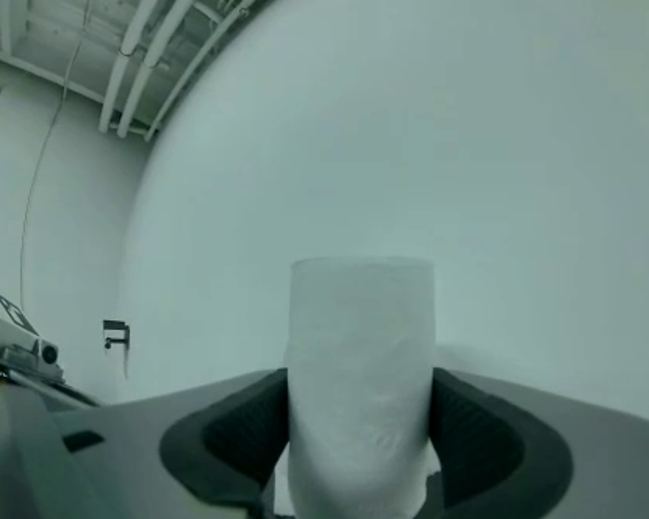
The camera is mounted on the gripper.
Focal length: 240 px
Estimate the distance from the camera to pixel (377, 63).
=> Close to 0.222 m.
Given pixel (562, 305) and pixel (211, 272), return the one closer to the camera.
=> Pixel (562, 305), it seems.
Give me the direct distance from pixel (510, 200) to pixel (305, 216).
=> My estimate is 0.182 m.
From the camera, how far is pixel (534, 260)?
=> I'd estimate 0.106 m.
